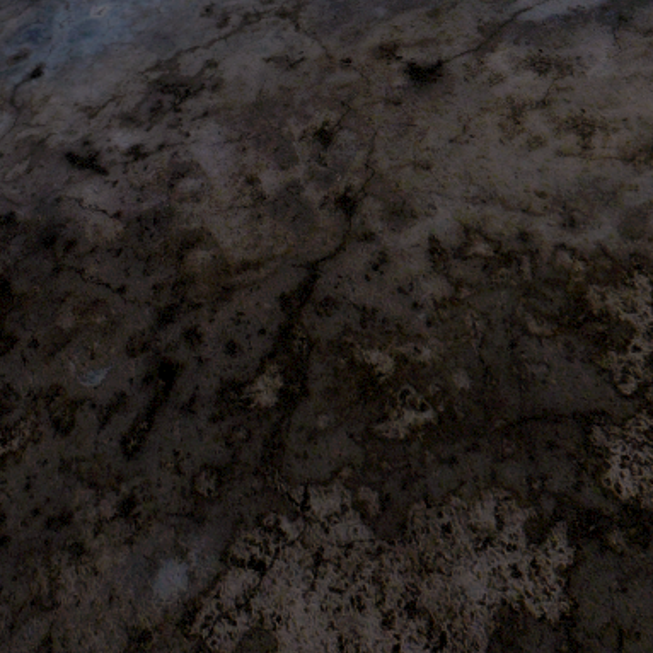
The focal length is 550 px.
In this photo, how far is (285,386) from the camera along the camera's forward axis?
1.41 metres

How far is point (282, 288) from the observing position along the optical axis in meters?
1.52

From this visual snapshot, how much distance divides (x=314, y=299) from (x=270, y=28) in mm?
1174

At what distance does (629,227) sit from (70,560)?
1.61 metres

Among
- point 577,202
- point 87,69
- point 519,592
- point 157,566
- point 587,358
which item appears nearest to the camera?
point 519,592

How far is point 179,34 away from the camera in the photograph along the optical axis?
2.01 meters

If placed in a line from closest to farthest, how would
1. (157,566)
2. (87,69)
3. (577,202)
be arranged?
1. (157,566)
2. (577,202)
3. (87,69)

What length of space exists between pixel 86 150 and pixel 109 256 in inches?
19.2

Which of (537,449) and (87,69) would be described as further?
(87,69)

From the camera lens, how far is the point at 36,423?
1.44 m

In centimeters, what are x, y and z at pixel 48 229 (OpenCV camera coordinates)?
(-92, -32, 169)

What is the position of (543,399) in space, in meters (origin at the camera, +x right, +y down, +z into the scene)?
(0.49, 0.16, 1.33)

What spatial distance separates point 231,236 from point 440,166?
66 centimetres

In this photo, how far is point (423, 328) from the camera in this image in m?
1.43

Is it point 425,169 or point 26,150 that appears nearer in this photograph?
point 425,169

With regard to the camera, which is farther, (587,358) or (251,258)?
(251,258)

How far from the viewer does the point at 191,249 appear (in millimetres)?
1601

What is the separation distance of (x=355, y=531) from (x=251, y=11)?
188 cm

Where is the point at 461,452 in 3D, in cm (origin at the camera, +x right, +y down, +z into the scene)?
(30, 28, 131)

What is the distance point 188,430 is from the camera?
1387 millimetres

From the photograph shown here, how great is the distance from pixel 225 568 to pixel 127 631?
0.25m

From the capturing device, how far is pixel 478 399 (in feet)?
4.42

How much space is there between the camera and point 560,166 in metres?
1.58
